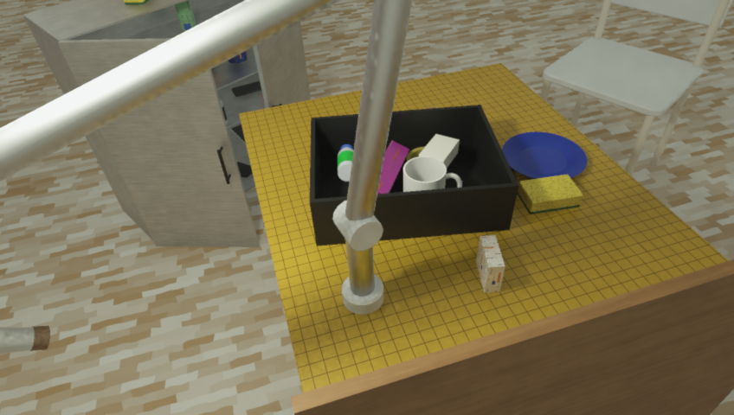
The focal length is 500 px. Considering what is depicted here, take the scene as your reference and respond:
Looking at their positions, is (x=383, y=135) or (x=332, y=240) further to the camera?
(x=332, y=240)

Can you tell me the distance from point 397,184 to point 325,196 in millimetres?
168

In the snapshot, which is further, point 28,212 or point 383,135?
point 28,212

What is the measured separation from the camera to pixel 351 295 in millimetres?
877

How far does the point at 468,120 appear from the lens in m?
1.184

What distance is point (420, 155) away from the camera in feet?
3.524

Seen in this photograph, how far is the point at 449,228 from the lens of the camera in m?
1.011

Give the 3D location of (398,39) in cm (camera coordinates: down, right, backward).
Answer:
(-20.0, 3.8, -59.0)

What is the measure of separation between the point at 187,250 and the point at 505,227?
1.297 meters

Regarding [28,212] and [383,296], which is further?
[28,212]

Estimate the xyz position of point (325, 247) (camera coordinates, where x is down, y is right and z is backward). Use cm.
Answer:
(8.2, -8.6, -101.3)

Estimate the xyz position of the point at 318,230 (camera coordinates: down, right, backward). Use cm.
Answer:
(4.6, -9.7, -98.6)

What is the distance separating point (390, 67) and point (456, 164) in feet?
2.017

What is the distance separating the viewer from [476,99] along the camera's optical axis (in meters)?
1.413

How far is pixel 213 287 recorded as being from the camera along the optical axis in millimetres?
1740

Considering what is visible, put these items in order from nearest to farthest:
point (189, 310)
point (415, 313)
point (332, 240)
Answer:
point (415, 313), point (332, 240), point (189, 310)

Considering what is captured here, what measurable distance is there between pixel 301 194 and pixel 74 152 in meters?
1.792

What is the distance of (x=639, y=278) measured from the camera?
36.23 inches

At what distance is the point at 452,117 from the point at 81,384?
133.1 centimetres

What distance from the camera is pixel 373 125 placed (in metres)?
0.656

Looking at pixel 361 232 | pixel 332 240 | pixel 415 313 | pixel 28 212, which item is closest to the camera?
pixel 361 232

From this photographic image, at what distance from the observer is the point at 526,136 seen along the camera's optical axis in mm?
1245

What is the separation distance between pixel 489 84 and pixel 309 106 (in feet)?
1.765
